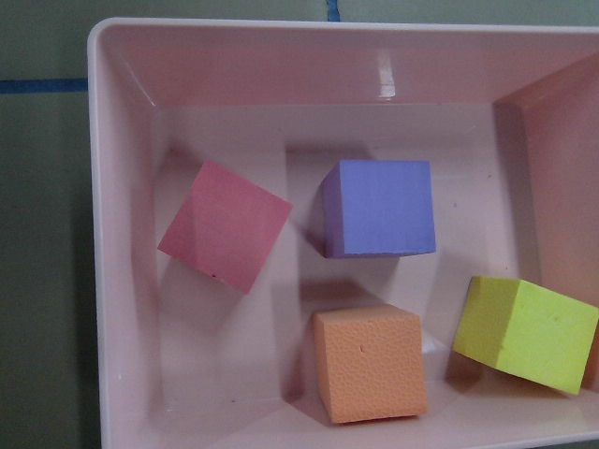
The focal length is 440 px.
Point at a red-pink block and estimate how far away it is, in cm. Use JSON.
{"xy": [226, 228], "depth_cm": 27.3}
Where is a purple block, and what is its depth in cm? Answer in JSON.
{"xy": [377, 201], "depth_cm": 28.4}
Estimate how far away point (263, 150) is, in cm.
33.7
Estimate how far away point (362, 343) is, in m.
0.277
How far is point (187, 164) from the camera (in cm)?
32.7
